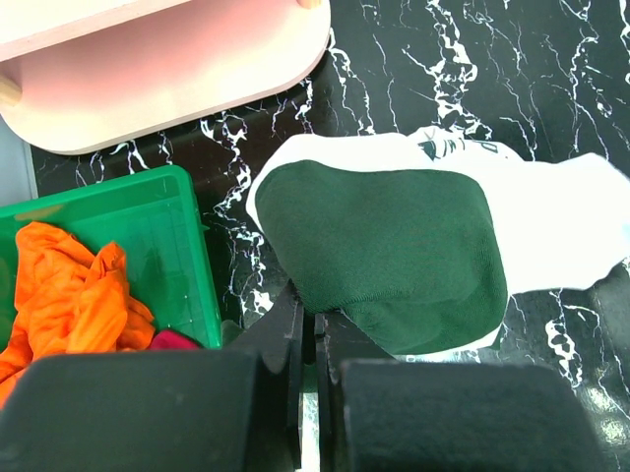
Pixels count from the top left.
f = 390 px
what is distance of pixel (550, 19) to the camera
It's about 44.3 centimeters away.
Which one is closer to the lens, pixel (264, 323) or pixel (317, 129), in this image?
That's pixel (264, 323).
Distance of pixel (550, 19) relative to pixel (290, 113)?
Approximately 32.3 centimeters.
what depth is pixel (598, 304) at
40.8 centimeters from the camera.
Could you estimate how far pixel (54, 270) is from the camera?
Estimated at 41.2 centimeters.
